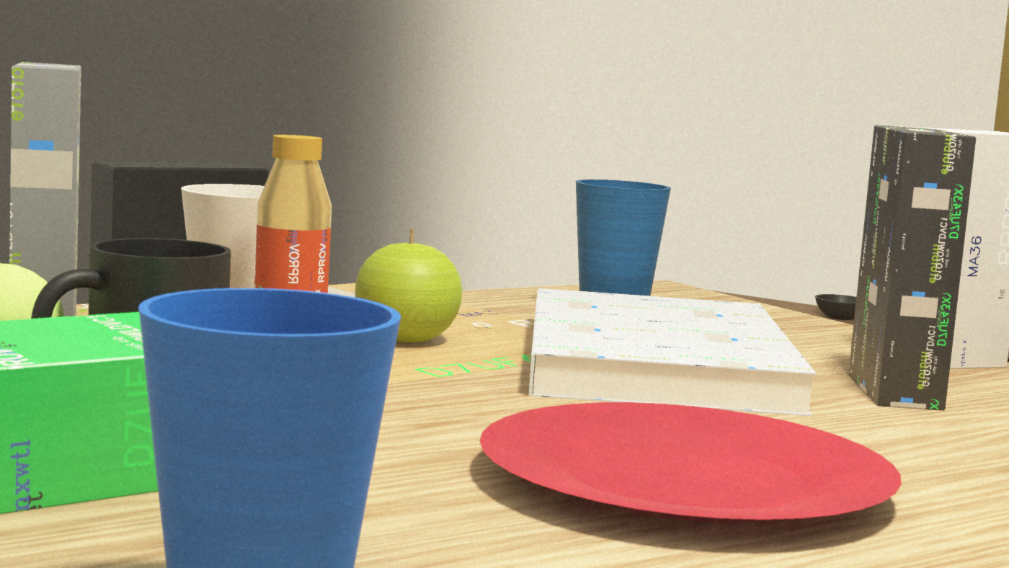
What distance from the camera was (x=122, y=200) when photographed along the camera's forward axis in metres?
2.544

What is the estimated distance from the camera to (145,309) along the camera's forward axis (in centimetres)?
49.0

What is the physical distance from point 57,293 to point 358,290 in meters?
0.259

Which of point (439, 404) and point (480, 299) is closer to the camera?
point (439, 404)

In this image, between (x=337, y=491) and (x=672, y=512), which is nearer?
(x=337, y=491)

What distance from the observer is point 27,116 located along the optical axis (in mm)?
845

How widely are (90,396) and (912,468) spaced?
408 millimetres

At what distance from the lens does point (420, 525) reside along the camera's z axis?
0.611m

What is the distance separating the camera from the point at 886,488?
66.0 cm

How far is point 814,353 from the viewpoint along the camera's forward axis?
104.1cm

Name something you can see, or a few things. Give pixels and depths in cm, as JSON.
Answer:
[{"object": "cup", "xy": [619, 234], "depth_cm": 108.9}, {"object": "plate", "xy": [690, 461], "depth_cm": 72.1}]

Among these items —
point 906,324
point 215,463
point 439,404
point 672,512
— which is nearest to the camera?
point 215,463

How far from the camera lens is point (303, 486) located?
47.9cm

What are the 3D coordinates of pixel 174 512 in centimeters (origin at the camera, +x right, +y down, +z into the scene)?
(-10.9, 7.6, 48.9)

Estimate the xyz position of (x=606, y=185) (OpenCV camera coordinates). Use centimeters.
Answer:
(7.9, -7.7, 114.7)

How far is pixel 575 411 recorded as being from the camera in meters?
0.769

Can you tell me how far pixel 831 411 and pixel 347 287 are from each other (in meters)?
0.458

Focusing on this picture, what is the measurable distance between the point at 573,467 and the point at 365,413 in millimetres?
227
